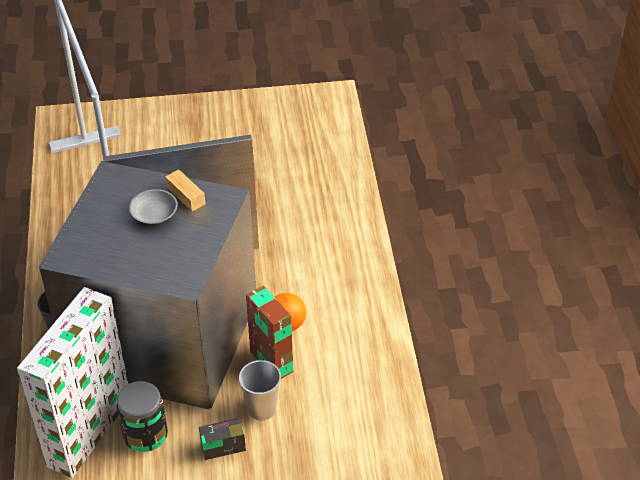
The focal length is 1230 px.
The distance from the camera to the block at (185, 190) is 2.20 m.
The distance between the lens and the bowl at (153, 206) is 2.21 m.
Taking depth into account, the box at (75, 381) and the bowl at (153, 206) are 0.35 m apart.
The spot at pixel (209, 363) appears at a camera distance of 2.21 m.
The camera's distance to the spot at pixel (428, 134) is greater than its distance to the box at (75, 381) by 1.97 m.
